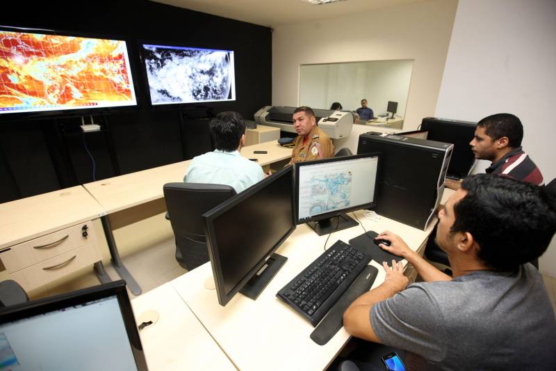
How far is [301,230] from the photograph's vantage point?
142 centimetres

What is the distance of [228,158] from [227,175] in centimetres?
12

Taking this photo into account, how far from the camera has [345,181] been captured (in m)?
1.37

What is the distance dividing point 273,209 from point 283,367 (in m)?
0.56

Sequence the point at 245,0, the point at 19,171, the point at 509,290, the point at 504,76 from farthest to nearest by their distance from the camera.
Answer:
the point at 245,0 > the point at 19,171 > the point at 504,76 > the point at 509,290

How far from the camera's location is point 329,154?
8.73 ft

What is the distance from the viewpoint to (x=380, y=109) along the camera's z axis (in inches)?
247

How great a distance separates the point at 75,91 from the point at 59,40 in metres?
0.48

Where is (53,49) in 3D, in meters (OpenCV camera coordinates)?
(-2.23, -1.35, 2.45)

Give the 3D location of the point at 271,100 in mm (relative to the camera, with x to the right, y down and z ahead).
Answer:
(-144, -1852, 5406)

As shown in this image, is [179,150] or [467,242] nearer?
[467,242]

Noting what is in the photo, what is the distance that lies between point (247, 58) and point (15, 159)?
3.72 meters

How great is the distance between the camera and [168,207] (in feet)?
4.75

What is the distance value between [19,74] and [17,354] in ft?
10.0

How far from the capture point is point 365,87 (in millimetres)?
6156

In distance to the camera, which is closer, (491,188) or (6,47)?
(491,188)

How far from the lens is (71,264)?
65.7 inches

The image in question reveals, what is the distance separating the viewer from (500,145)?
168cm

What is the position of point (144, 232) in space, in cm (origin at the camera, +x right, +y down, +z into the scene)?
(-148, 52, 274)

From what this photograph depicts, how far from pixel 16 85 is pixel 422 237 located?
11.9 feet

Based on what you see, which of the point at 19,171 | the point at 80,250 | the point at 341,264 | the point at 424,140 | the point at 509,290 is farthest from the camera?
the point at 19,171

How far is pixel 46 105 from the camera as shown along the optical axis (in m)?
2.51

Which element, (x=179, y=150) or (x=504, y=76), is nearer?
(x=504, y=76)
